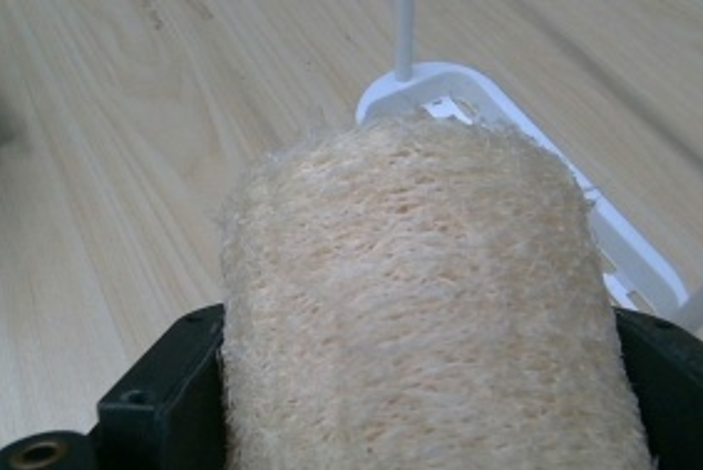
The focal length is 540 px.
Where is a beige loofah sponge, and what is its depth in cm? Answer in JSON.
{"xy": [426, 374], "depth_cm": 6.6}
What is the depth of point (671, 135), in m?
0.25
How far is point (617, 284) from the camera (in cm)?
20.5
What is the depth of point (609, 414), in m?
0.07
